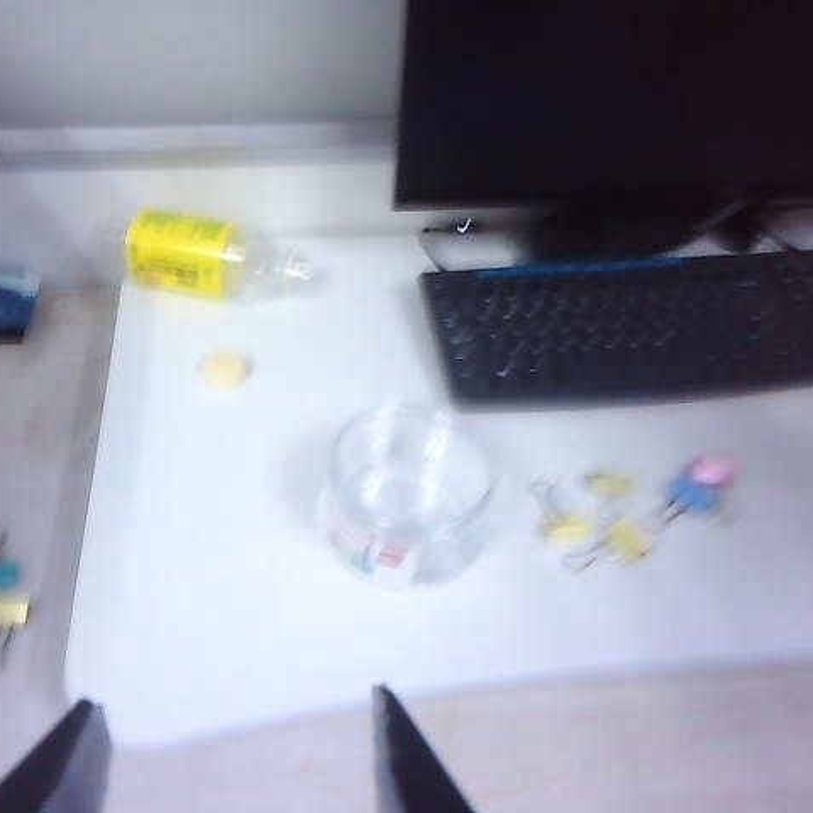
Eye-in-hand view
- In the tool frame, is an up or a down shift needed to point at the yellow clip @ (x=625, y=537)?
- Down.
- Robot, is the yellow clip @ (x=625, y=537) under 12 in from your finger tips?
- No.
